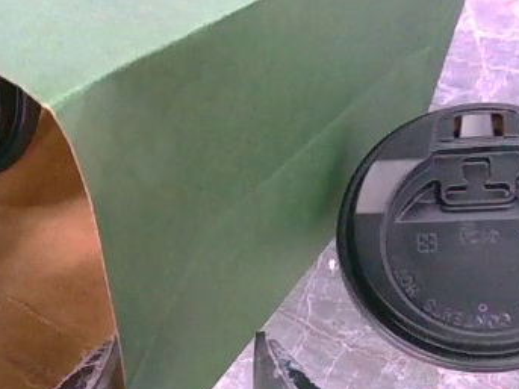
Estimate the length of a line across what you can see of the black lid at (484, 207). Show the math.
Actual size ~ 8.5 cm
Opposite edges: (484, 105), (484, 371)
Apparent size = 371 - 105 = 266 px
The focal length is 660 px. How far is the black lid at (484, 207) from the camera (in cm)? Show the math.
Distance from the camera = focal length * actual size / apparent size = 660 * 8.5 / 266 = 21.1 cm
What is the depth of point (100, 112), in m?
0.099
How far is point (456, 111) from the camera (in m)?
0.212
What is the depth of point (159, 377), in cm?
15.0
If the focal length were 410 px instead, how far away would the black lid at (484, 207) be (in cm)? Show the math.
Distance from the camera = focal length * actual size / apparent size = 410 * 8.5 / 266 = 13.1 cm
